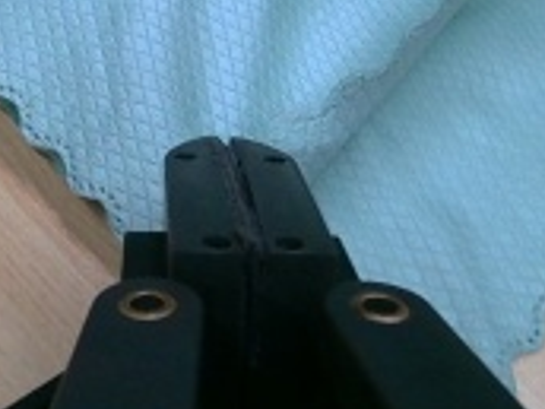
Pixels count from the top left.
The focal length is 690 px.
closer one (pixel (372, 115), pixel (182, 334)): pixel (182, 334)
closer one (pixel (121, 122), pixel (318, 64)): pixel (121, 122)
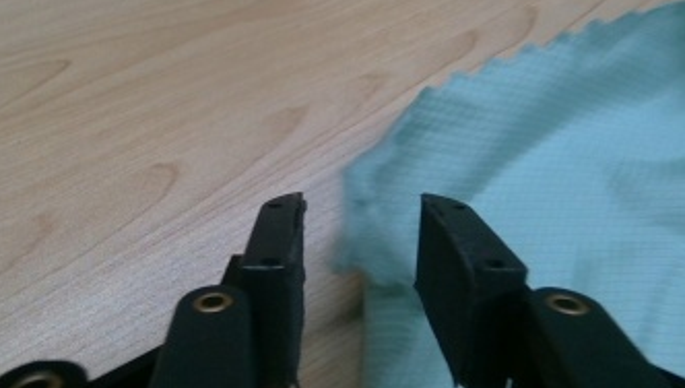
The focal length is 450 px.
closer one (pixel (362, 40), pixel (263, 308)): pixel (263, 308)
